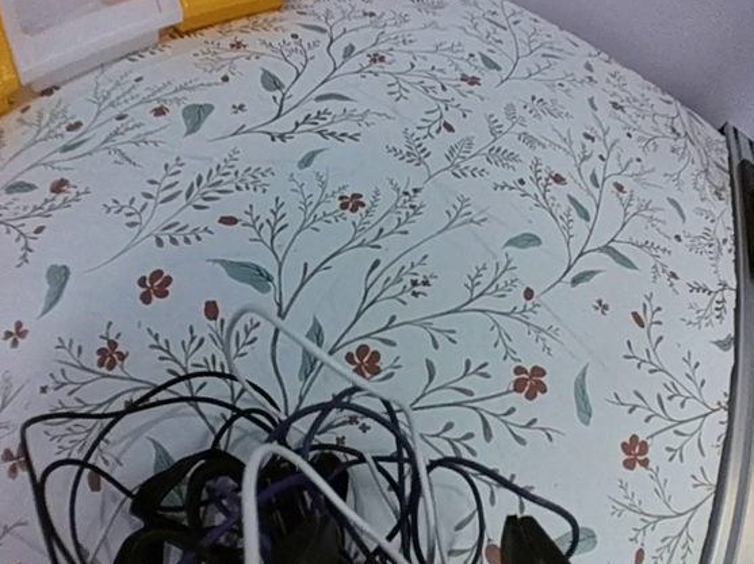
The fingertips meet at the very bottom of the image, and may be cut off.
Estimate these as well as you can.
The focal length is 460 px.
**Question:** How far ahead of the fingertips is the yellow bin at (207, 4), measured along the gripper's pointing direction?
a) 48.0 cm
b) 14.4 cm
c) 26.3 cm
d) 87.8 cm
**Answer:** c

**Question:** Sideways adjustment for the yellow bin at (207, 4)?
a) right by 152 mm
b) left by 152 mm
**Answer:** b

